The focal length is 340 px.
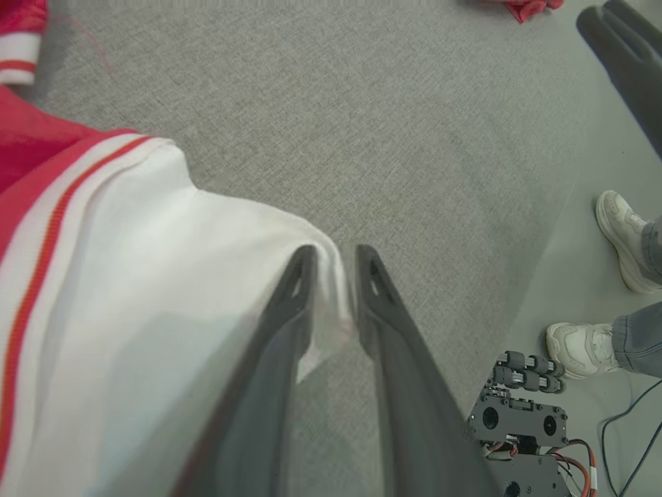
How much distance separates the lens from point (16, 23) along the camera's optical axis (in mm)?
97

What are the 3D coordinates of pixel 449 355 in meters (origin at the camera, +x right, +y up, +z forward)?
(0.059, -0.053, 0.170)

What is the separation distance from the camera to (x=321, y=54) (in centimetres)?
16.8

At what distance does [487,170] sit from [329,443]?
0.177 meters

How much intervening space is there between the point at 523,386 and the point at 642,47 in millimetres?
357

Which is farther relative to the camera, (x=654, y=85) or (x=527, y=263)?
(x=527, y=263)

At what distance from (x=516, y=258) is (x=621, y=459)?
2.992ft

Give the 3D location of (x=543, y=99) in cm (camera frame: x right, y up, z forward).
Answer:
(16.9, 11.8, 26.2)

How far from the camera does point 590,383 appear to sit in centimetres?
74.6

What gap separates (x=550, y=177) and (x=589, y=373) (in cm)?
54.3

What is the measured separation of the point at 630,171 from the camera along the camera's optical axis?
3.060 feet

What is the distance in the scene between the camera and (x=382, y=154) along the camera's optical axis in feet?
0.564

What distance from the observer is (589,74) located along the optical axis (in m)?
0.314

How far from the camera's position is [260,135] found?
143 mm

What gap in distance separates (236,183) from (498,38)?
0.244 meters

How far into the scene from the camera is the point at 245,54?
149 millimetres

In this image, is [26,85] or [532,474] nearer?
[26,85]

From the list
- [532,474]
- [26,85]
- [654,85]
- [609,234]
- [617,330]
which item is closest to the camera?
[26,85]

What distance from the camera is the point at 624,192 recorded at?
34.73 inches

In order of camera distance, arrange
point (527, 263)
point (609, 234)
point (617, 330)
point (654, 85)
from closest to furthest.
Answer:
1. point (654, 85)
2. point (527, 263)
3. point (617, 330)
4. point (609, 234)

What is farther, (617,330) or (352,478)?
(617,330)

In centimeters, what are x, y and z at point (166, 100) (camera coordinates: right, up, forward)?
(-6.4, 5.8, 12.8)

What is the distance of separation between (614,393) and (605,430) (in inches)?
3.58
